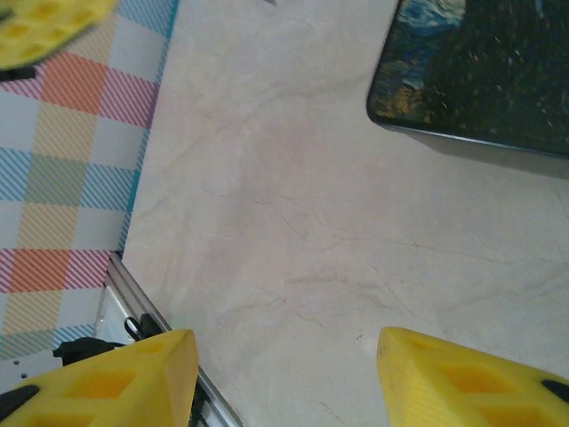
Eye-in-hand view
In this picture, how far from the camera is point 235,256? Reply in plain English.
Answer:
Point 235,256 is at a depth of 41.5cm.
For this image, is the camera closer to point 197,304 or not, when compared with point 508,285?
Answer:
no
How far does the camera sit from point 99,205? Reply in plain English.
Answer:
From the viewpoint of this photo, point 99,205 is 67.7cm away.
Let me know the depth of point 500,202. Reply in plain English.
Answer:
Measured from the camera, point 500,202 is 22.0cm away.
So how much further back is point 176,296 than point 503,202, then? Reply in plain English.
Answer:
Taking point 503,202 as the reference, point 176,296 is farther away by 29.0cm.
